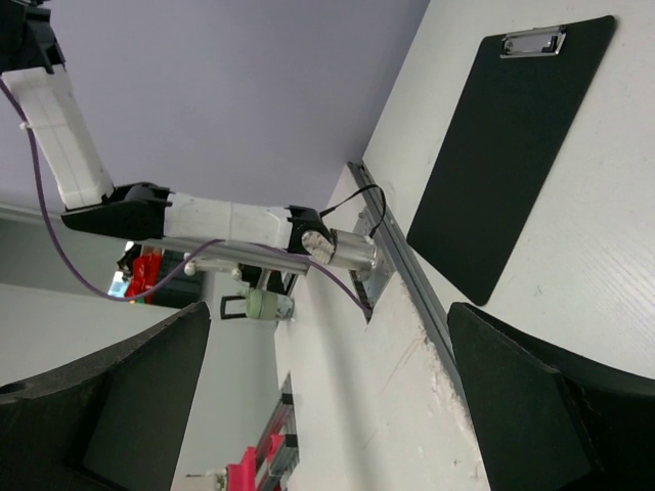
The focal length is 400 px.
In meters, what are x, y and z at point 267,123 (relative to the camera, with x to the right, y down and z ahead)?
(-0.138, -0.266, 0.854)

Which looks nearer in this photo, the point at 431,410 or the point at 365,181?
the point at 431,410

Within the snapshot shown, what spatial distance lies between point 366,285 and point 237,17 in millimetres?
540

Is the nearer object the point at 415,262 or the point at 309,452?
the point at 415,262

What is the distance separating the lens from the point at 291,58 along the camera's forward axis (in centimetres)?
78.2

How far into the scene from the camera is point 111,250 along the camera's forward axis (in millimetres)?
3403

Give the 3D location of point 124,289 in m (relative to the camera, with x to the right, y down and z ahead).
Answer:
(-1.694, 0.338, 3.253)

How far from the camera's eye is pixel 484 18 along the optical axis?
55.7cm

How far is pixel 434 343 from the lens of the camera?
1.690ft

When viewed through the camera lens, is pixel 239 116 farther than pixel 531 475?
Yes

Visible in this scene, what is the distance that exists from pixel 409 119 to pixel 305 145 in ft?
0.90

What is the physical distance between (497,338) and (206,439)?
278.5 centimetres

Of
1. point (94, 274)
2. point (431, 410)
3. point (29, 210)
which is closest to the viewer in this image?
point (431, 410)

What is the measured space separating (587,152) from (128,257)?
3.54 meters

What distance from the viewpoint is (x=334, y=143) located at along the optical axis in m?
0.91

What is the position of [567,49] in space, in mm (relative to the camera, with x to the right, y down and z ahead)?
(240, -203, 407)

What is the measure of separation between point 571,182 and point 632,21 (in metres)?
0.14

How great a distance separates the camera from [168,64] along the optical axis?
0.75m

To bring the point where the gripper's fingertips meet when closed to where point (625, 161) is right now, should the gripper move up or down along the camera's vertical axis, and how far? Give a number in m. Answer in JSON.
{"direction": "up", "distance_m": 0.095}

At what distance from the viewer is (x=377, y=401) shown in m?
0.61

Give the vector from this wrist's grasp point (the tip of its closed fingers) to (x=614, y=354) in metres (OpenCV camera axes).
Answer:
(0.219, 0.058, 0.158)

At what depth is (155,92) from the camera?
0.78 metres

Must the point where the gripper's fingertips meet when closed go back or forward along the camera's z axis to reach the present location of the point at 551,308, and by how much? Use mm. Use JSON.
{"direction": "forward", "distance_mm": 219}

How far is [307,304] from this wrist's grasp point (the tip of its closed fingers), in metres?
0.88

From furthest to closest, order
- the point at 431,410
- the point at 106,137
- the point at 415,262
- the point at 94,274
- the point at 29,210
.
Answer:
the point at 94,274 > the point at 29,210 > the point at 106,137 > the point at 415,262 > the point at 431,410

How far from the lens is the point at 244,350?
290.7 centimetres

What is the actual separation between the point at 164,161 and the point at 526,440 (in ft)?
2.98
